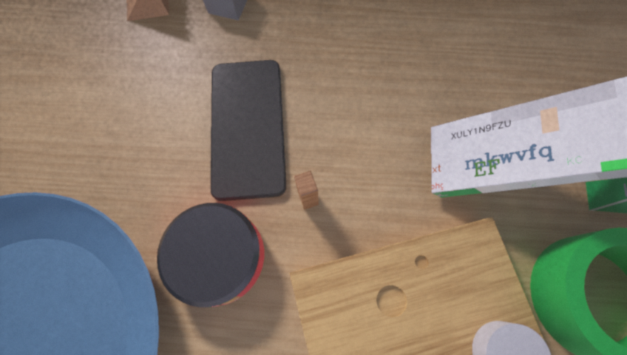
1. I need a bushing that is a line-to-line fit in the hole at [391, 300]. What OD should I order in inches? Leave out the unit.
1.0
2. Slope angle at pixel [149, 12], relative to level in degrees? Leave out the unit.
90
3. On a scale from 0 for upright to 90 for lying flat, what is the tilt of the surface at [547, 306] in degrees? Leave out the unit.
0
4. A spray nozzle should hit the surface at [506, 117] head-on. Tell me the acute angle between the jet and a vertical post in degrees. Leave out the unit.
44
